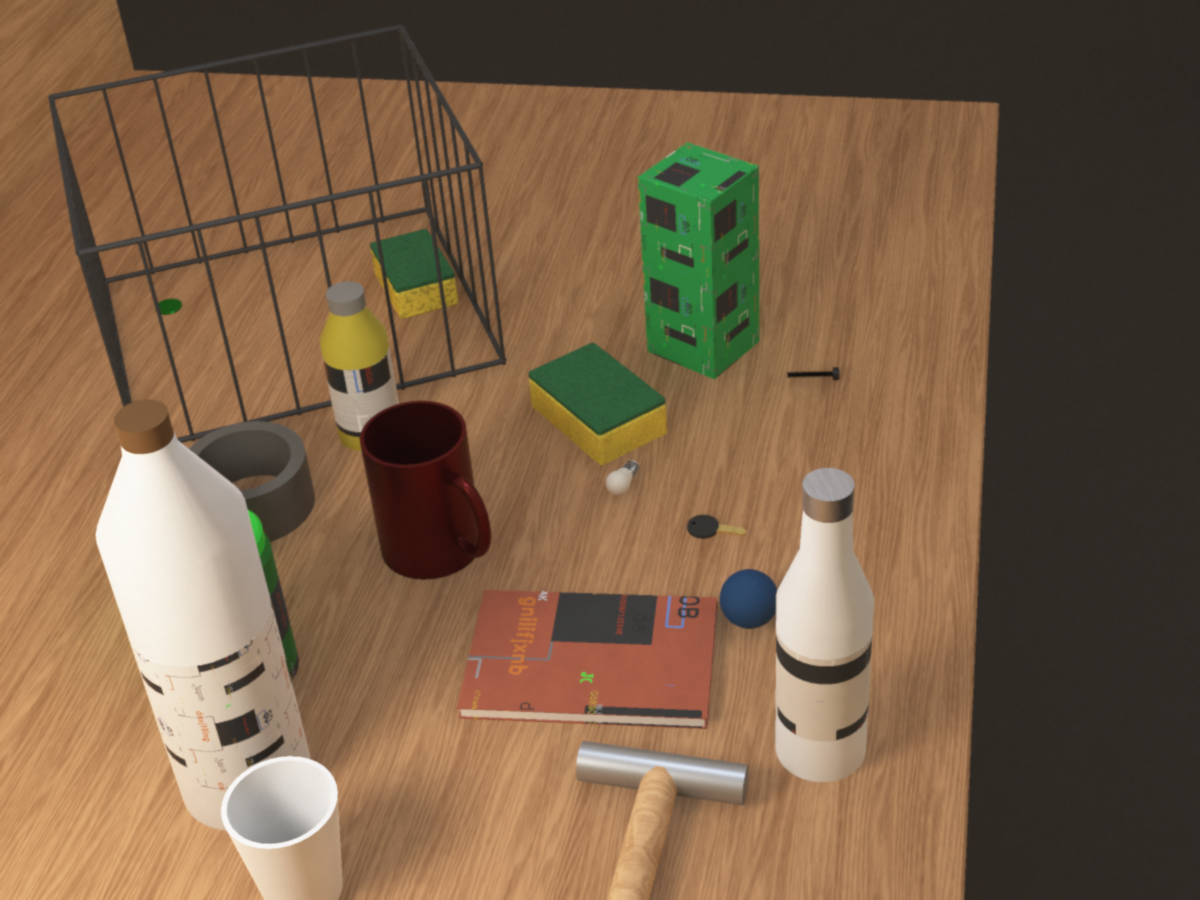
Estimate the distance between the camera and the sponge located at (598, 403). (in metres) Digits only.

1.39

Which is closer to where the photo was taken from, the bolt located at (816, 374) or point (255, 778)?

point (255, 778)

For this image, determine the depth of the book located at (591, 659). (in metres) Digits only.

1.20

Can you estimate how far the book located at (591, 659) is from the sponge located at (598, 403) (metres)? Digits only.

0.26

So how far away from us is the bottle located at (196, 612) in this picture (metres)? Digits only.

0.99

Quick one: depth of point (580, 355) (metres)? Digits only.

1.44

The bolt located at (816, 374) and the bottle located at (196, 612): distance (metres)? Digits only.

0.64

